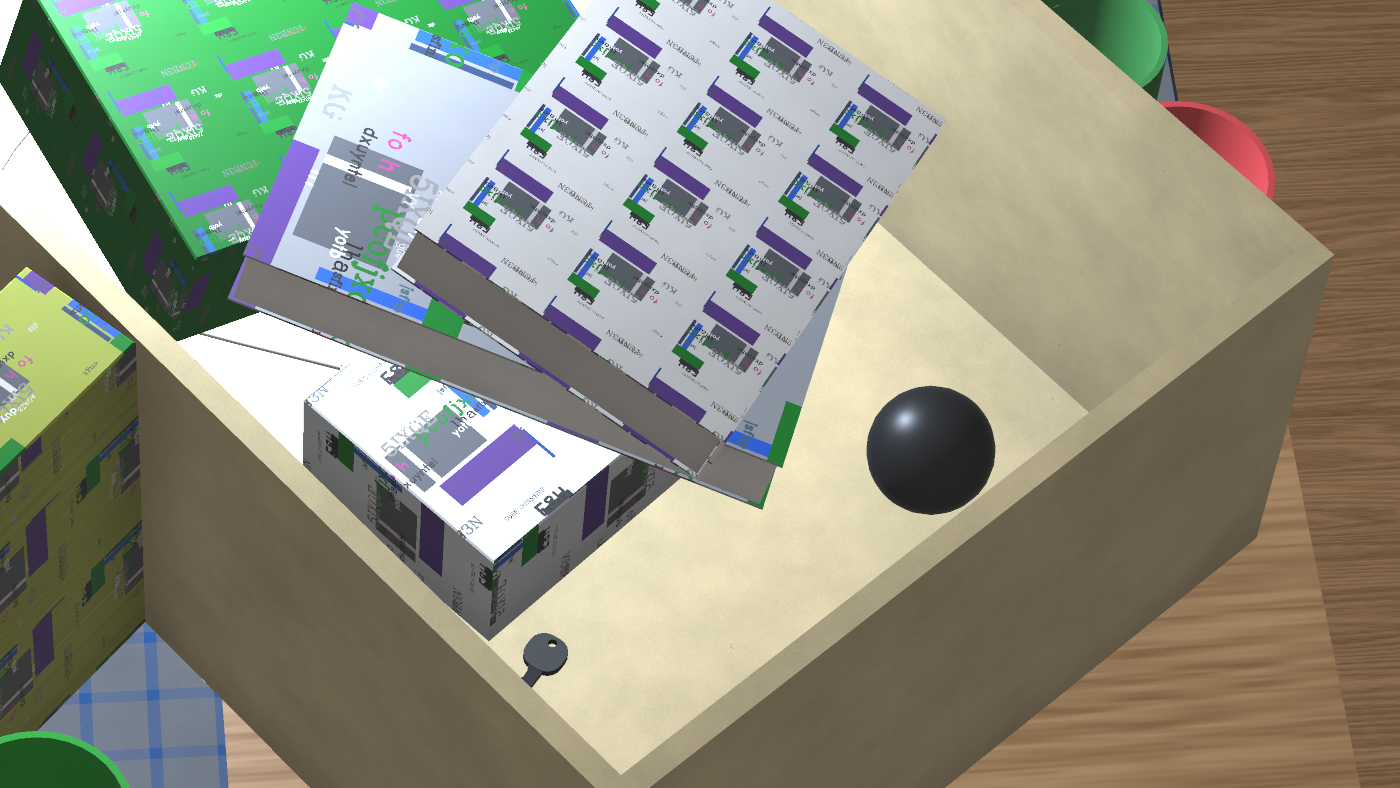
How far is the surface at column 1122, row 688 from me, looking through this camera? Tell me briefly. 2.46m from the camera.
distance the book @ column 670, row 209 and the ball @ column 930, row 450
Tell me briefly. Around 0.20m.
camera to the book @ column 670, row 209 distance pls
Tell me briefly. Roughly 2.32m from the viewpoint.
